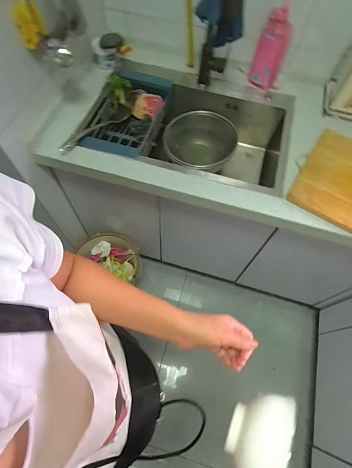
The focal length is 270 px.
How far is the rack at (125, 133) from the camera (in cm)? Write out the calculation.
Endpoints: (139, 71), (109, 153)
Real size ≈ 29.6 cm
Apparent size = √((139 - 109)² + (153 - 71)²) = 87 px
Depth = focal length × real size / apparent size = 270 × 29.6 / 87 = 91.9 cm
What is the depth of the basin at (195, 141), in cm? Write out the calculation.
Endpoints: (162, 139), (238, 139)
Real size ≈ 28.2 cm
Apparent size = 238 - 162 = 76 px
Depth = focal length × real size / apparent size = 270 × 28.2 / 76 = 100.2 cm
